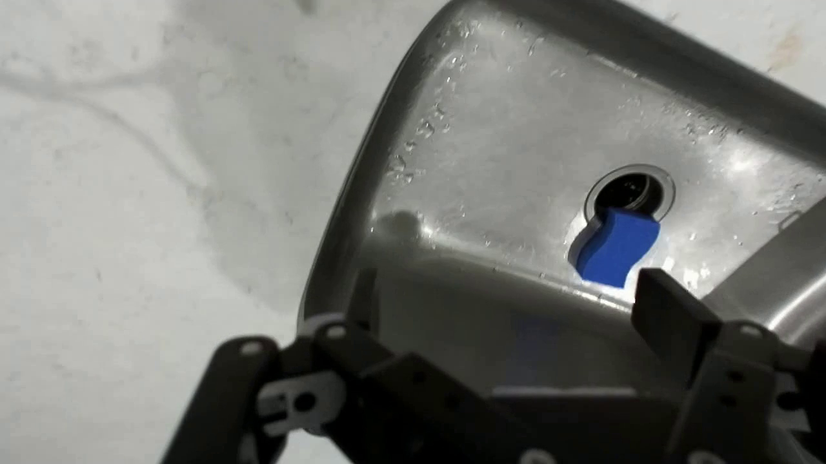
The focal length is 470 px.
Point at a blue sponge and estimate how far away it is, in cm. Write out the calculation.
Pixel: (621, 242)
Edges: (593, 281), (638, 215)
Apparent size = √((638 − 593)² + (281 − 215)²) = 80 px
Physical size ≈ 11.6 cm
Distance = focal length × physical size ÷ apparent size = 470 × 11.6 ÷ 80 = 68.2 cm
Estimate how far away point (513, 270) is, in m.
0.696
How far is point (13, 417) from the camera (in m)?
0.511
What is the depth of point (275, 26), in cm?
28.0
